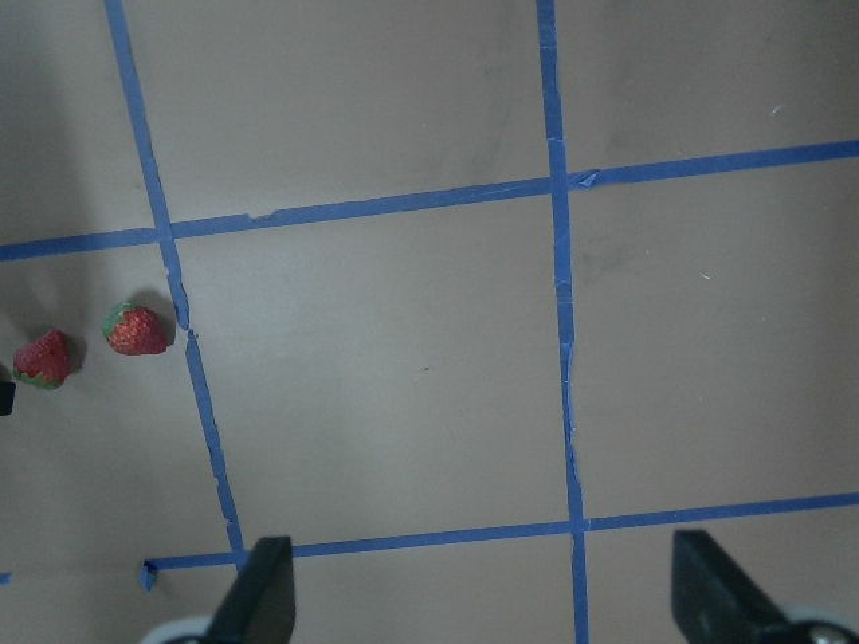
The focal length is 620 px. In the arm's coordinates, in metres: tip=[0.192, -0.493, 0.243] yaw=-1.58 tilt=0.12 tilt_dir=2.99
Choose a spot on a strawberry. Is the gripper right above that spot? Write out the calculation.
Strawberry: pixel (43, 365)
Spot straight below the gripper: (459, 332)
Error right in the image ≈ -0.256 m
Error up in the image ≈ -0.010 m
Image right, in the arm's axes = (cos(yaw), sin(yaw)) = (cos(-1.58), sin(-1.58)) = (-0.009, -1.000)
Image up, in the arm's axes = (-sin(yaw), cos(yaw)) = (1.000, -0.009)
Move = error right × image right + error up × image up = -0.256 × (-0.009, -1.000) + (-0.010) × (1.000, -0.009) = (-0.008, 0.256) m
Goal = tip + move = (0.192, -0.493) + (-0.008, 0.256) = (0.184, -0.237) m
Length of the move = √((-0.008)² + 0.256²) = 0.256 m
Lined up (within 0.02 m)? 0.256 ≥ 0.02, so no
